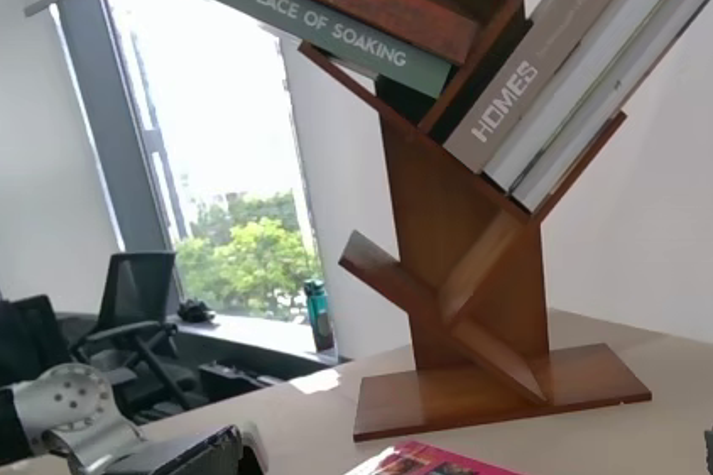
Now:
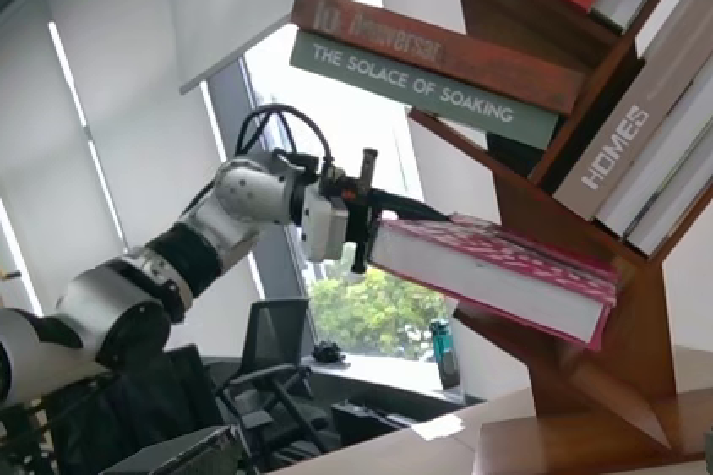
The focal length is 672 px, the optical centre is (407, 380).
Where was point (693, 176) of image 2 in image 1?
[575, 137]
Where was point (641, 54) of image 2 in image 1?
[529, 15]
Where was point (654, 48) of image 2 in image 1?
[543, 8]
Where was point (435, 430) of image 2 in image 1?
[314, 384]
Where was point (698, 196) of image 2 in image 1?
[579, 157]
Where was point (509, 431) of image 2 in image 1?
[389, 385]
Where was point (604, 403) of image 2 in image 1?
[484, 355]
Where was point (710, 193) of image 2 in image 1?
[590, 155]
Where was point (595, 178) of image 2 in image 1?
[484, 130]
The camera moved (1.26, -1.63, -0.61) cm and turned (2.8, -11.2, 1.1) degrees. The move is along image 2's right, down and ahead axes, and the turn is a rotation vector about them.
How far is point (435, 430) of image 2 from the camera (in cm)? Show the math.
Same point in image 1: (314, 384)
Lens distortion: small
Corrected for the turn = (314, 384) rotated by (-2.8, 11.2, -1.1) degrees = (446, 417)
Parallax in y = 417 - 430 = -13 px
Pixels from centre = 417 - 380 = 37 px
Depth = (focal length * move down - pixels from centre * move ahead) / parallax = (672 * (-1.63) - 37 * (-0.61)) / (-13) = (-1095.36 - (-22.57)) / (-13) = -1072.79 / (-13) = 82.5 cm
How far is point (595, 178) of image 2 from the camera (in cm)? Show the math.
Same point in image 1: (484, 130)
Lens distortion: small
Corrected for the turn = (484, 130) rotated by (-2.8, 11.2, -1.1) degrees = (615, 155)
Parallax in y = 155 - 178 = -23 px
Pixels from centre = 155 - 380 = -225 px
Depth = (focal length * move down - pixels from centre * move ahead) / parallax = (672 * (-1.63) - (-225) * (-0.61)) / (-23) = (-1095.36 - 137.25) / (-23) = -1232.61 / (-23) = 53.6 cm
